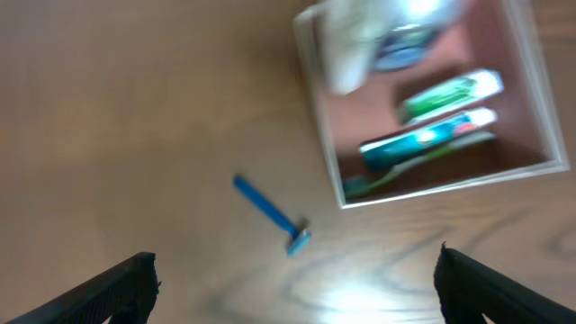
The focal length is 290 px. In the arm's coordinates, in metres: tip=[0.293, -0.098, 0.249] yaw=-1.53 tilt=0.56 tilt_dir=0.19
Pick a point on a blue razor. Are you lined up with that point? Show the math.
Blue razor: pixel (301, 235)
Going straight down, the gripper lands at: (308, 212)
Gap right in the picture ≈ -0.008 m
Gap up in the picture ≈ -0.028 m
Picture right, in the arm's axes = (cos(yaw), sin(yaw)) = (cos(-1.53), sin(-1.53)) = (0.041, -0.999)
Picture up, in the arm's axes = (-sin(yaw), cos(yaw)) = (0.999, 0.041)
Move = gap right · picture right + gap up · picture up = -0.008 · (0.041, -0.999) + (-0.028) · (0.999, 0.041) = (-0.028, 0.007) m
Goal = tip + move = (0.293, -0.098) + (-0.028, 0.007) = (0.265, -0.091) m
Length of the move = √((-0.028)² + 0.007²) = 0.029 m
Lined up (within 0.02 m)? 0.029 ≥ 0.02, so no
